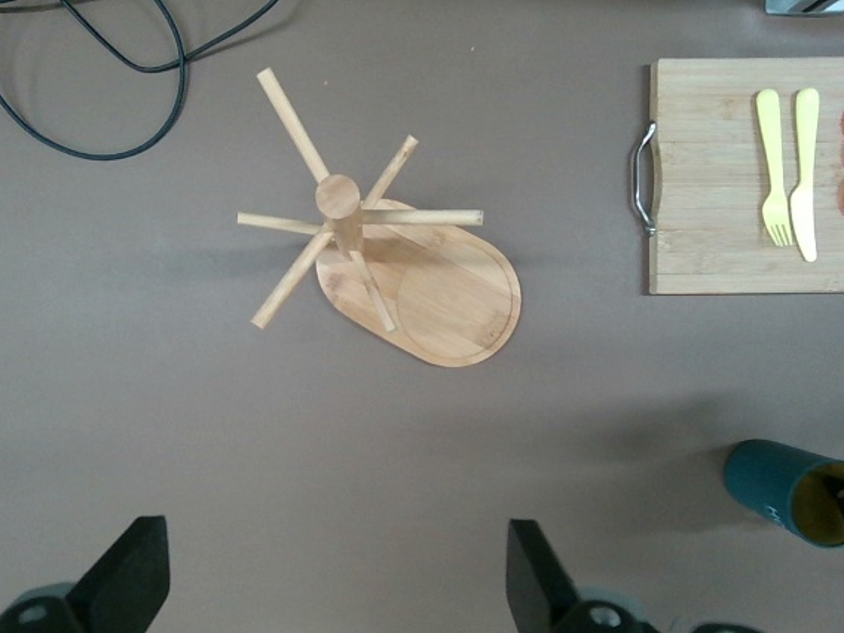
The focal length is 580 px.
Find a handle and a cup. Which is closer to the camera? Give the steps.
Handle: at (765, 101), depth ≈ 57.8 cm
Cup: at (792, 485), depth ≈ 52.0 cm
Comparison: 52.0 < 57.8
Closer to the camera: cup
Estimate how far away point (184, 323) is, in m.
0.604
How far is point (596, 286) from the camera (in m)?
0.607
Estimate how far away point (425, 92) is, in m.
0.597
